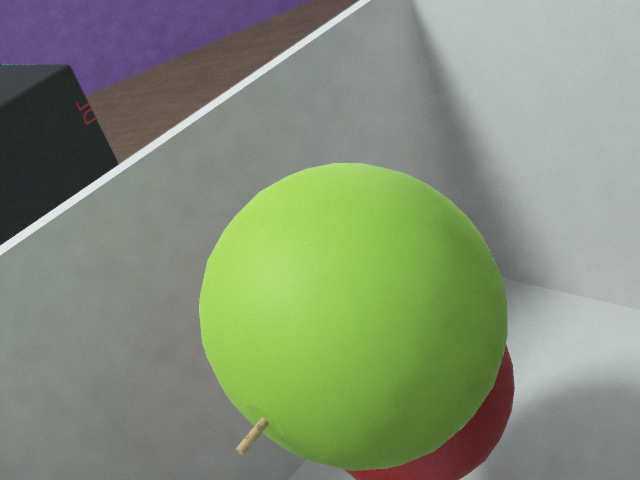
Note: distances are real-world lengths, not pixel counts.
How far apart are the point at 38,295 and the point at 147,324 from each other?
0.047 metres

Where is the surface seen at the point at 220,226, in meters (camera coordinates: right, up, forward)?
(-0.039, 0.005, 0.352)

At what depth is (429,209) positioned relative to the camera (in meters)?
0.220

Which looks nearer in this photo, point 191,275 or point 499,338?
point 499,338

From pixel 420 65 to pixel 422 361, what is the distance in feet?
0.788

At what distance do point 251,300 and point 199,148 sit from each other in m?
0.138

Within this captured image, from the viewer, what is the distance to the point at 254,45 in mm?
3565

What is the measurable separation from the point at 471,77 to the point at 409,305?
0.226 metres

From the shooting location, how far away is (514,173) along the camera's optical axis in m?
0.425

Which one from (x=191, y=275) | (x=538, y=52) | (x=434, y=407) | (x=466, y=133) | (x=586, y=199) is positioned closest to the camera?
(x=434, y=407)

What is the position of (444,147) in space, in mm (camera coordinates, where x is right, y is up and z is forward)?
(61, 46, 442)

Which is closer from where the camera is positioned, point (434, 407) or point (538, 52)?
point (434, 407)

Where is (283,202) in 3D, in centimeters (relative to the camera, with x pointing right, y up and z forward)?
(-0.9, 0.9, 22.2)

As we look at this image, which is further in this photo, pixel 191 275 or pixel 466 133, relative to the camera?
pixel 466 133

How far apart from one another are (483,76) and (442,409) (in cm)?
22.4

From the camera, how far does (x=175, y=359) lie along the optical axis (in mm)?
347

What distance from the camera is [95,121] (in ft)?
1.202

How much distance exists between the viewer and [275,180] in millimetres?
368

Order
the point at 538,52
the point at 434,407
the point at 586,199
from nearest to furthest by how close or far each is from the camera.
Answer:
1. the point at 434,407
2. the point at 538,52
3. the point at 586,199

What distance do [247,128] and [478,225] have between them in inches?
6.34

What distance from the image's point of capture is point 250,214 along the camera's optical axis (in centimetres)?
22.7

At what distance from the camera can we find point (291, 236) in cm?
21.3

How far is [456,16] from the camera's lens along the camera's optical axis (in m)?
0.393
